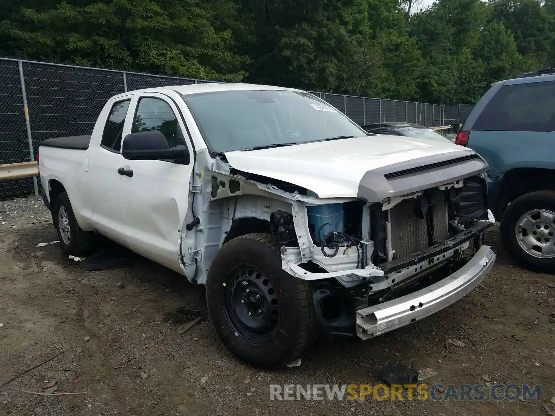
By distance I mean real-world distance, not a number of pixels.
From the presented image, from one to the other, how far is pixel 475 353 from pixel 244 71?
25002 mm

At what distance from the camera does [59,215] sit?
19.9ft

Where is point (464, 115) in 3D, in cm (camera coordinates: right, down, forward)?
(1412, -695, 3559)

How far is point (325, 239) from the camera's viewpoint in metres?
2.89

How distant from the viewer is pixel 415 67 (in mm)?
38844

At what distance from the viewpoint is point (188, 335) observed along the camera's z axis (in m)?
3.88

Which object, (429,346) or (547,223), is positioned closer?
(429,346)

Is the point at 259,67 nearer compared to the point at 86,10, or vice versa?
the point at 86,10

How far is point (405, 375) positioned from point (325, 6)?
29.4 metres

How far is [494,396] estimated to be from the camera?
9.66ft

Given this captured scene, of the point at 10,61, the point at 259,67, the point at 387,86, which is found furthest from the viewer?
the point at 387,86

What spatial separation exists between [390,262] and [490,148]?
3.06 meters

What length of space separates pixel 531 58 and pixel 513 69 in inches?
552

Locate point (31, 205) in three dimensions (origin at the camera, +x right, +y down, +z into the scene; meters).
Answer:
(-4.73, -0.04, 9.08)

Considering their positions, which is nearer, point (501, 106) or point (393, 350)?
point (393, 350)

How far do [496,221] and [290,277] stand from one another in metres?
3.91

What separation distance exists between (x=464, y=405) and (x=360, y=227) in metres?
1.25

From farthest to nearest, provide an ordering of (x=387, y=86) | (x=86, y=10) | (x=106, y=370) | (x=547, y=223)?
(x=387, y=86) > (x=86, y=10) > (x=547, y=223) > (x=106, y=370)

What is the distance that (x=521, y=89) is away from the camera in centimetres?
533

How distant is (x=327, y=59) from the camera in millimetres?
28859

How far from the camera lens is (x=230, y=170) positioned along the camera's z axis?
3.40 metres

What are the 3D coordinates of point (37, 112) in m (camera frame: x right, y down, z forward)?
(-4.94, -1.96, 9.73)

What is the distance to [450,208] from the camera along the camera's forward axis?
3.75 metres
